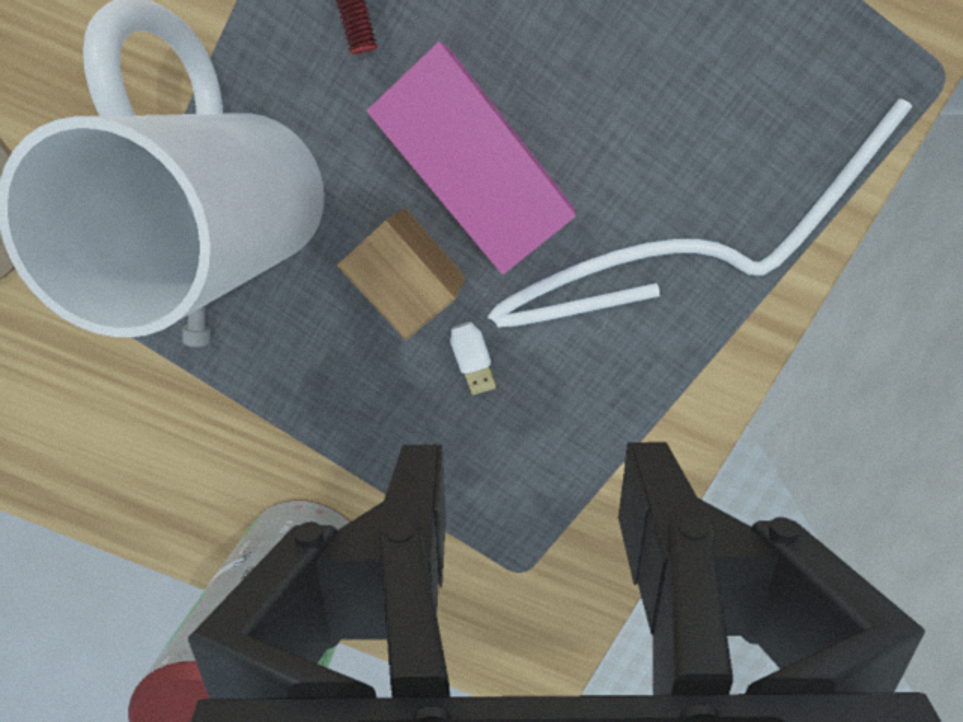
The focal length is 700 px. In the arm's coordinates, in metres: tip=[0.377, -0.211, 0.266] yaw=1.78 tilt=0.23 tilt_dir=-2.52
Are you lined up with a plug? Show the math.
Plug: pixel (473, 357)
Spot straight below the gripper: (542, 277)
Error right in the image ≈ -0.031 m
Error up in the image ≈ -0.035 m
Image right, in the arm's axes = (cos(yaw), sin(yaw)) = (cos(1.78), sin(1.78)) = (-0.208, 0.978)
Image up, in the arm's axes = (-sin(yaw), cos(yaw)) = (-0.978, -0.208)
Move = error right · image right + error up · image up = -0.031 · (-0.208, 0.978) + (-0.035) · (-0.978, -0.208) = (0.041, -0.023) m
Goal = tip + move = (0.377, -0.211) + (0.041, -0.023) = (0.418, -0.234) m
Distance to move = √(0.041² + (-0.023)²) = 0.047 m
Lined up (within 0.02 m)? 0.047 ≥ 0.02, so no
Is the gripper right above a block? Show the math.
Block: pixel (404, 273)
Spot straight below the gripper: (542, 277)
Error right in the image ≈ -0.055 m
Error up in the image ≈ 0.012 m
Image right, in the arm's axes = (cos(yaw), sin(yaw)) = (cos(1.78), sin(1.78)) = (-0.208, 0.978)
Image up, in the arm's axes = (-sin(yaw), cos(yaw)) = (-0.978, -0.208)
Move = error right · image right + error up · image up = -0.055 · (-0.208, 0.978) + 0.012 · (-0.978, -0.208) = (0.000, -0.056) m
Goal = tip + move = (0.377, -0.211) + (0.000, -0.056) = (0.377, -0.267) m
Distance to move = √(0.000² + (-0.056)²) = 0.056 m
Lined up (within 0.02 m)? 0.056 ≥ 0.02, so no
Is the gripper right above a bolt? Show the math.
Bolt: pixel (196, 330)
Spot straight below the gripper: (542, 277)
Error right in the image ≈ -0.162 m
Error up in the image ≈ -0.025 m
Image right, in the arm's axes = (cos(yaw), sin(yaw)) = (cos(1.78), sin(1.78)) = (-0.208, 0.978)
Image up, in the arm's axes = (-sin(yaw), cos(yaw)) = (-0.978, -0.208)
Move = error right · image right + error up · image up = -0.162 · (-0.208, 0.978) + (-0.025) · (-0.978, -0.208) = (0.058, -0.153) m
Goal = tip + move = (0.377, -0.211) + (0.058, -0.153) = (0.435, -0.364) m
Distance to move = √(0.058² + (-0.153)²) = 0.164 m
Lined up (within 0.02 m)? 0.164 ≥ 0.02, so no
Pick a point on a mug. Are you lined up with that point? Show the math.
Mug: pixel (131, 211)
Spot straight below the gripper: (542, 277)
Error right in the image ≈ -0.160 m
Error up in the image ≈ 0.036 m
Image right, in the arm's axes = (cos(yaw), sin(yaw)) = (cos(1.78), sin(1.78)) = (-0.208, 0.978)
Image up, in the arm's axes = (-sin(yaw), cos(yaw)) = (-0.978, -0.208)
Move = error right · image right + error up · image up = -0.160 · (-0.208, 0.978) + 0.036 · (-0.978, -0.208) = (-0.002, -0.164) m
Goal = tip + move = (0.377, -0.211) + (-0.002, -0.164) = (0.375, -0.375) m
Distance to move = √((-0.002)² + (-0.164)²) = 0.164 m
Lined up (within 0.02 m)? 0.164 ≥ 0.02, so no
